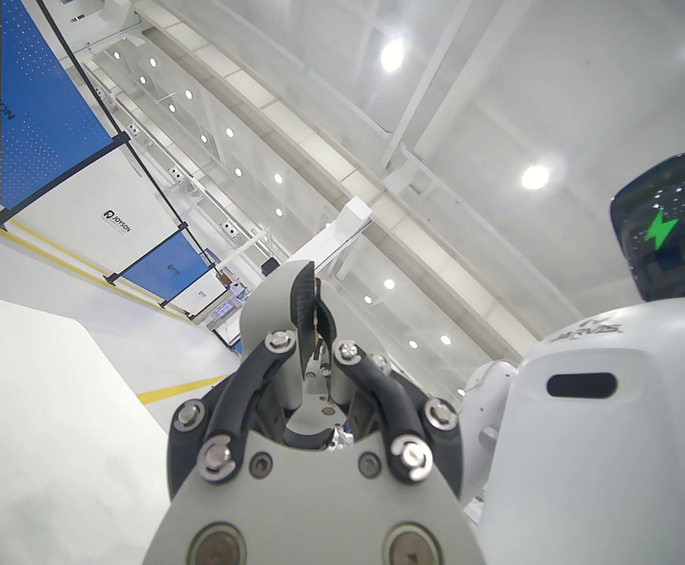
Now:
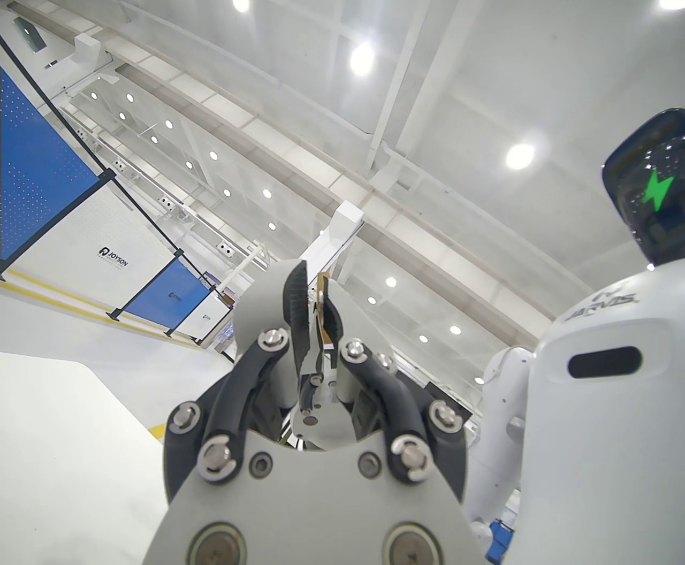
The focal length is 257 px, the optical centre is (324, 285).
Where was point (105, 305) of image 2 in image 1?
[103, 268]
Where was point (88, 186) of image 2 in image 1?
[100, 146]
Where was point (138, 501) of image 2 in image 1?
[120, 460]
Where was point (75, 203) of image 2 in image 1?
[86, 161]
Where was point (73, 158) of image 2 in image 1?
[90, 117]
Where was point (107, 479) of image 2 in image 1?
[93, 435]
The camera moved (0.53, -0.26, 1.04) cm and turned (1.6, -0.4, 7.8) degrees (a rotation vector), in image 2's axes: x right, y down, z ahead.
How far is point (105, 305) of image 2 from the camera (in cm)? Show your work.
Same point in image 1: (103, 268)
Lens distortion: too large to triangulate
Depth by eye: about 256.1 cm
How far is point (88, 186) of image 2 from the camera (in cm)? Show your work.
Same point in image 1: (100, 146)
Lens distortion: too large to triangulate
Depth by eye: about 178.0 cm
